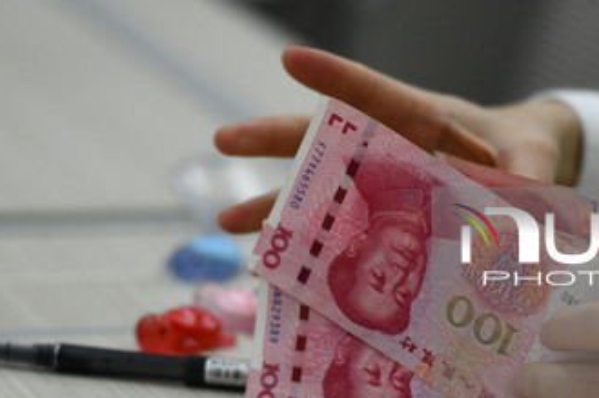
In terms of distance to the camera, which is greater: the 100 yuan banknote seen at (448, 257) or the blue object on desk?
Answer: The blue object on desk.
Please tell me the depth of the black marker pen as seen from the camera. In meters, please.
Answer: 0.658 m.
